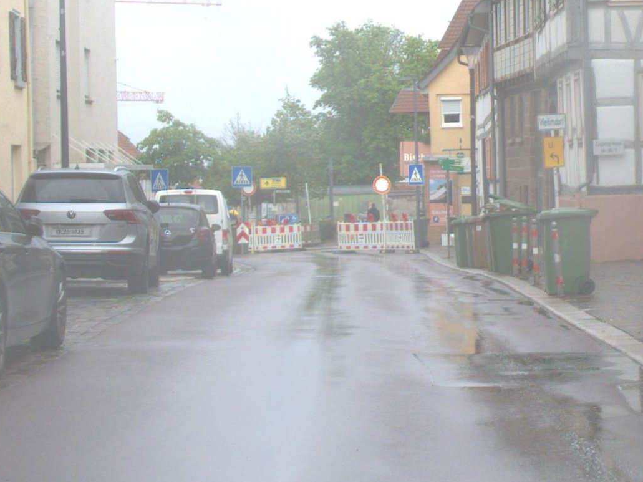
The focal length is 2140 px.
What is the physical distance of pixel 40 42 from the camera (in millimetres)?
46343

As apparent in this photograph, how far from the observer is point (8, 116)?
4201 centimetres

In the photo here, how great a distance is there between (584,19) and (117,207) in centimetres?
1801

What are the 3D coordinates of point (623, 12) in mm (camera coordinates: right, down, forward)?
(6013, -4522, 42212)

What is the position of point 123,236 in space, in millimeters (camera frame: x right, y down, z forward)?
(-2493, -60, 27023)

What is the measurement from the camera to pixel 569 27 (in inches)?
1841

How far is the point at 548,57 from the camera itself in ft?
176

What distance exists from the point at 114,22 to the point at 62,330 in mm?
40560

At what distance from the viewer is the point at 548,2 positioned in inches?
2127

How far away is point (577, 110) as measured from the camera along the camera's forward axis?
48.2 meters

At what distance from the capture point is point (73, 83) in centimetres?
5123

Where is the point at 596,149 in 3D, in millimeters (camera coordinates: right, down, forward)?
(5705, -1892, 44155)

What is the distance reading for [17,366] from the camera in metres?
15.0

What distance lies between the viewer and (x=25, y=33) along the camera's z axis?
145ft
